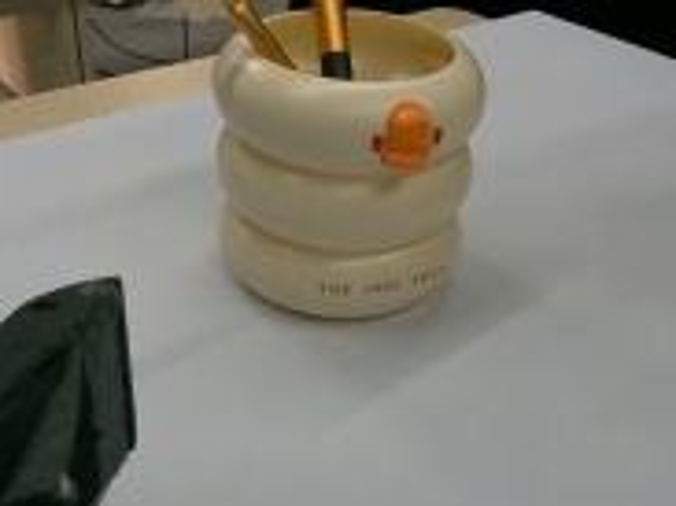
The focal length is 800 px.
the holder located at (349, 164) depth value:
10.9 inches
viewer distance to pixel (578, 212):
16.1 inches
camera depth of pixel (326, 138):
10.8 inches
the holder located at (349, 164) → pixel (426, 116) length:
1.2 inches
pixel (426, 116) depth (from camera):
10.7 inches
